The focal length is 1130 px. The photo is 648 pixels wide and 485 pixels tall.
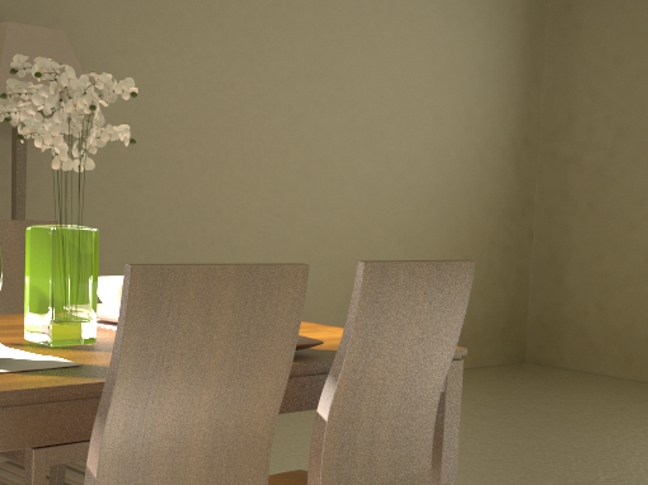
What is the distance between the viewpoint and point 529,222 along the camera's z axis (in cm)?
812

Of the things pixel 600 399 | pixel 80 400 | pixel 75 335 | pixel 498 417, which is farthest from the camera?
pixel 600 399

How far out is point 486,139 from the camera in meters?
7.72

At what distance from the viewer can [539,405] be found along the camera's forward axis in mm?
6429

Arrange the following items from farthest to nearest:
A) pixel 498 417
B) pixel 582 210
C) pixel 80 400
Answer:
1. pixel 582 210
2. pixel 498 417
3. pixel 80 400

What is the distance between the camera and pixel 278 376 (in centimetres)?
195

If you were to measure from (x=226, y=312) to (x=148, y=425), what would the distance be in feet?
0.72

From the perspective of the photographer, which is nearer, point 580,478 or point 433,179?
point 580,478

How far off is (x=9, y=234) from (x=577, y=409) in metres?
3.91

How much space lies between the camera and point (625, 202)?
7.62m

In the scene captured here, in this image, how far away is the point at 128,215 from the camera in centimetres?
578

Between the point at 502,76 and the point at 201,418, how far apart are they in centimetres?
627

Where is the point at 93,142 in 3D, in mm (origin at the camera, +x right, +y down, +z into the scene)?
(-483, -207, 2432)

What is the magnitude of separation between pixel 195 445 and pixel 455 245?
19.0ft

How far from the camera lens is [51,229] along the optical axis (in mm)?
2378

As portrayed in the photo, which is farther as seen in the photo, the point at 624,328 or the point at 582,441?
the point at 624,328

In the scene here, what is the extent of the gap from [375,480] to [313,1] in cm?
465

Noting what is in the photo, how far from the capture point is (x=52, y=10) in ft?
17.8

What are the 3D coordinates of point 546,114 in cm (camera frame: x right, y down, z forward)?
(160, -92, 810)

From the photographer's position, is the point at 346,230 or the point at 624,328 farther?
the point at 624,328

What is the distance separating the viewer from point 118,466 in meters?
1.78

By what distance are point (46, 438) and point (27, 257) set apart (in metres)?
0.62

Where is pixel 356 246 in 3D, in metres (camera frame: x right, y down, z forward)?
(0.20, 0.03, 6.92)
